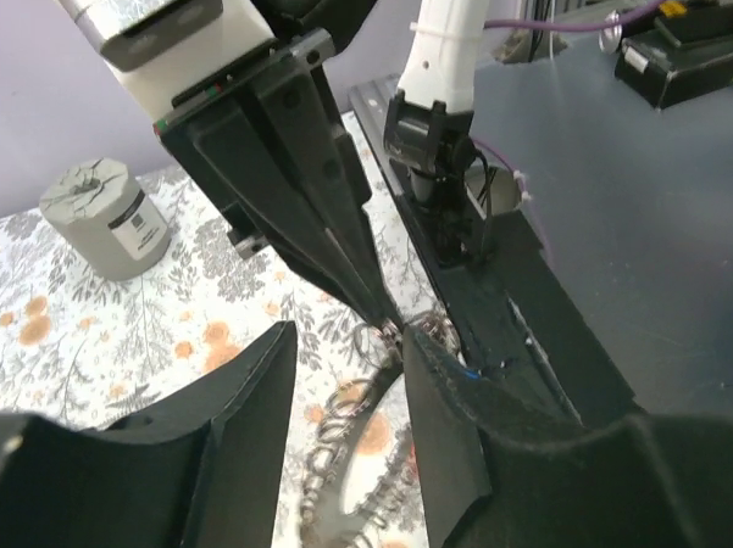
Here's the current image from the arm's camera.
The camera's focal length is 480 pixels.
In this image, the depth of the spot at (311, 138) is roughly 189 mm.
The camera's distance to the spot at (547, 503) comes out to 47 mm.
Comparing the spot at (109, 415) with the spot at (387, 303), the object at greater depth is the spot at (109, 415).
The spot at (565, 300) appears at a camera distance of 488 mm.
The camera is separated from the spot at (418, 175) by 536 mm.
